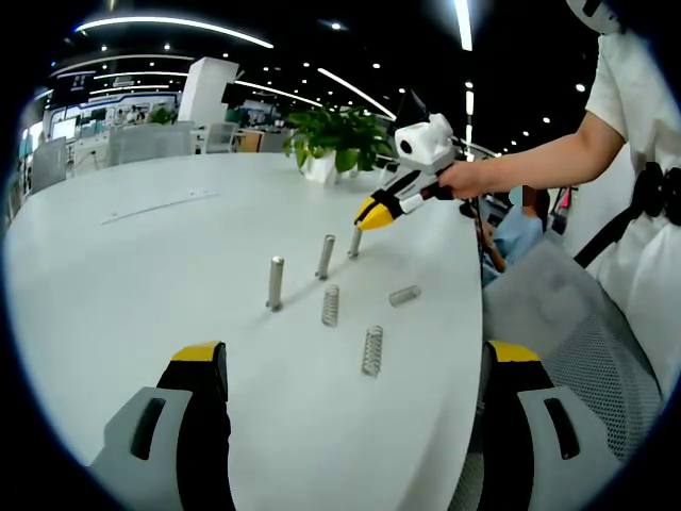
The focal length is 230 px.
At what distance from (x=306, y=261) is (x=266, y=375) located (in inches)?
7.07

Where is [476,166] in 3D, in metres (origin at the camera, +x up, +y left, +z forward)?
(0.122, -0.185, 0.281)

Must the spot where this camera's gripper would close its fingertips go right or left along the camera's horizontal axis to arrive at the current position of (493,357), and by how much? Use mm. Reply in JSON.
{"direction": "right", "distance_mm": 63}

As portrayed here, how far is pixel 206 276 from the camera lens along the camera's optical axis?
219 mm

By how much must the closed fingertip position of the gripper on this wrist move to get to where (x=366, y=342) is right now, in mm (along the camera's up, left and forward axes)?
(-31, -12, 89)

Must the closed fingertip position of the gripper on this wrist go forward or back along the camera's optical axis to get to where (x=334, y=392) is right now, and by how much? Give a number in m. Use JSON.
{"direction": "forward", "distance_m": 0.036}

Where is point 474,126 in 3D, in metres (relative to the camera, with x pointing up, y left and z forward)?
(3.134, -3.139, 4.515)

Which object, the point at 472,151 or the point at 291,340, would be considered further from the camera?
the point at 472,151

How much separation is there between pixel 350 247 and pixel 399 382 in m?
0.244

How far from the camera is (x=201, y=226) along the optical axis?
1.004ft

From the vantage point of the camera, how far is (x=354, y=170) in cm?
102.7

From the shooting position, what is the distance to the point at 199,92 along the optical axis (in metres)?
3.408

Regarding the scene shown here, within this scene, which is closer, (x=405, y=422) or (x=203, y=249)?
(x=405, y=422)

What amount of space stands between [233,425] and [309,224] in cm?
36.0

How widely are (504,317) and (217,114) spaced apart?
20.321 feet

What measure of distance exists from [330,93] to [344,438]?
682.0cm

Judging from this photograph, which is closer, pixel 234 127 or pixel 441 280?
pixel 441 280

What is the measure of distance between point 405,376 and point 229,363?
0.154 meters

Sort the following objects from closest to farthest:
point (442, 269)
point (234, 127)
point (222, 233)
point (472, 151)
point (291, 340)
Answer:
point (291, 340) < point (222, 233) < point (442, 269) < point (234, 127) < point (472, 151)

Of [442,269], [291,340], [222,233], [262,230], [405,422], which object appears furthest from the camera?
[442,269]

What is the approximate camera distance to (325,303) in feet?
0.774

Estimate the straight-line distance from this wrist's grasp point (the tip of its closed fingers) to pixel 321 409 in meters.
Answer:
0.067

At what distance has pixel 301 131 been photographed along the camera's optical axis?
71.0 centimetres

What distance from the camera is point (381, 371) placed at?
18.0 cm

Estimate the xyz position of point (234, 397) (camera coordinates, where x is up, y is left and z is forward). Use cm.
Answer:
(-10.7, 8.4, 12.1)

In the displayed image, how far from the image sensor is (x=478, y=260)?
1.683 feet

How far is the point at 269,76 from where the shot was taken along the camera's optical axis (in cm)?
453.0
